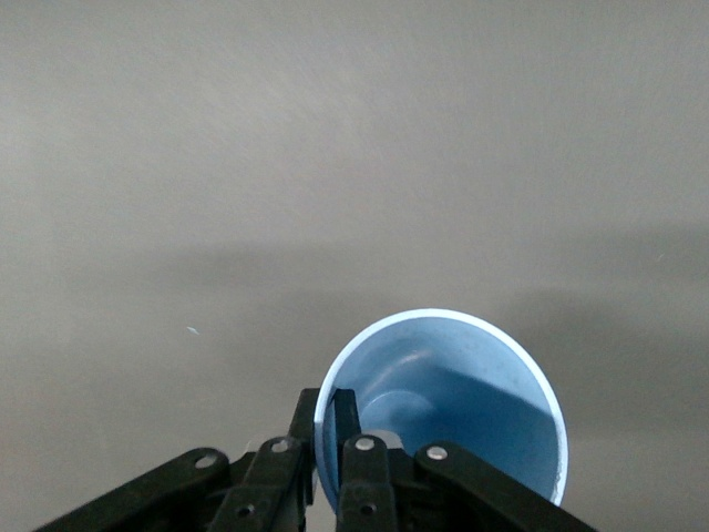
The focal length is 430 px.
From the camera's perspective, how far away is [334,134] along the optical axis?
27.8 cm

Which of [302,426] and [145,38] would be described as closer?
[302,426]

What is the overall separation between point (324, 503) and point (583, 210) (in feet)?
0.986

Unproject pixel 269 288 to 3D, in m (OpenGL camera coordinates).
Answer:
(-0.066, -0.013, -0.322)

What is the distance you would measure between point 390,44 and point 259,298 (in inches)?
7.71

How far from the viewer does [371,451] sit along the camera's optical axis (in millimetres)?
116

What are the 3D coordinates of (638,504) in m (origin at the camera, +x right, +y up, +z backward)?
(0.180, -0.150, -0.273)

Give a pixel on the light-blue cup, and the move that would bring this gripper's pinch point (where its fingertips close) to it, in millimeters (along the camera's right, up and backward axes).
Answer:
(443, 405), offset (49, 1, -31)

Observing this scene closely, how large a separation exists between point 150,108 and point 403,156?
196 mm

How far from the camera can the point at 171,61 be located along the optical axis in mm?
301

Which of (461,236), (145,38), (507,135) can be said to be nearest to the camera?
(507,135)

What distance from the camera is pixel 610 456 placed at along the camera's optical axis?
0.890ft

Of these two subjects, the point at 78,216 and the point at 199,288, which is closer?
the point at 199,288

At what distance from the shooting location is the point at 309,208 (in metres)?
0.296

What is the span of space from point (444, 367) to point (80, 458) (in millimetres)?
450

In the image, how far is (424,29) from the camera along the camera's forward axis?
0.245 m

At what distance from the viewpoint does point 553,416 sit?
0.153 metres

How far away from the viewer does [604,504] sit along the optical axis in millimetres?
280
